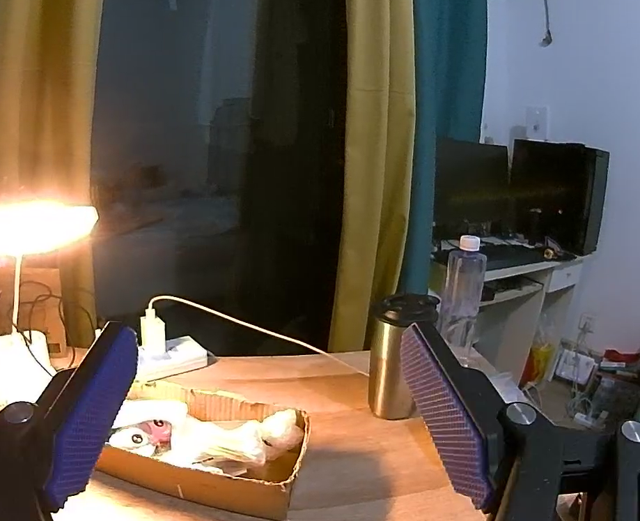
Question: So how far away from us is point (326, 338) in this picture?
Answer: 1286 millimeters.

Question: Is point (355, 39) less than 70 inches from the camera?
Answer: Yes.

